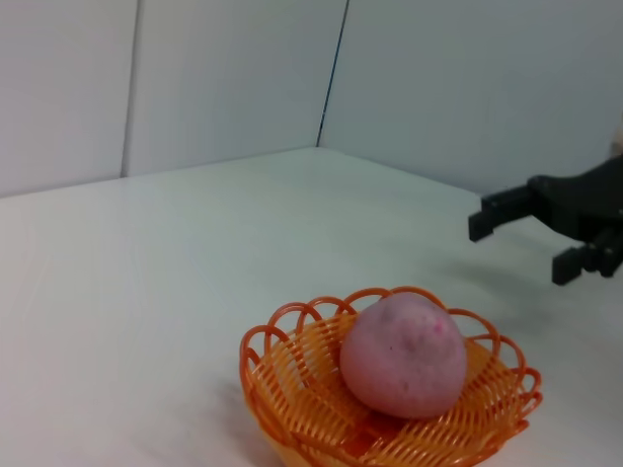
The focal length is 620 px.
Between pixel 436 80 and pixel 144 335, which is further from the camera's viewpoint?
pixel 436 80

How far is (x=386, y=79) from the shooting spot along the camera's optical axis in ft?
2.599

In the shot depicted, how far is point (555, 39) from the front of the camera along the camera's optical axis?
0.703 m

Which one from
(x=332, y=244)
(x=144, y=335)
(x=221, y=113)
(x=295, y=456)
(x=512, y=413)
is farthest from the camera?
(x=221, y=113)

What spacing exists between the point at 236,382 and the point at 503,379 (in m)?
0.128

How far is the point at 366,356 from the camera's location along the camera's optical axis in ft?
0.915

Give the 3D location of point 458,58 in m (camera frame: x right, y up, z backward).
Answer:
(0.176, 0.211, -0.750)

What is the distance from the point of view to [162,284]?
0.384 meters

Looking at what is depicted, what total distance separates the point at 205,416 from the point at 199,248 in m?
0.188

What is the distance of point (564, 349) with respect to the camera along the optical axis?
1.360 feet

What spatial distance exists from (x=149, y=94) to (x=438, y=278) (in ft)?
0.942

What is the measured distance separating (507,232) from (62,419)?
1.658ft

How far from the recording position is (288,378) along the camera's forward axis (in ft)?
0.910

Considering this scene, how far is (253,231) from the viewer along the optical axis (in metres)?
0.501

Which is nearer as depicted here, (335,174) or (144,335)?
(144,335)

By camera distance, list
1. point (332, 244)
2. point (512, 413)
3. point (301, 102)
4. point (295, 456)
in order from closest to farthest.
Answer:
point (295, 456) < point (512, 413) < point (332, 244) < point (301, 102)

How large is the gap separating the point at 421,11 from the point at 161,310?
0.552 metres

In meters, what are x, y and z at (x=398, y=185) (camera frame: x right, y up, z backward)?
(0.104, 0.057, -0.741)

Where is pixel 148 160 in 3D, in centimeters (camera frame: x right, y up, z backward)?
(-14.8, 6.6, -56.1)

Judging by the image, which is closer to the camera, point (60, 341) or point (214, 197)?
point (60, 341)

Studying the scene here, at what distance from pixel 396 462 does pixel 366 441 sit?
0.058 ft

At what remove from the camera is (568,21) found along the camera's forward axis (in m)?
0.693

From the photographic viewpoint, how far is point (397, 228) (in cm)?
58.8
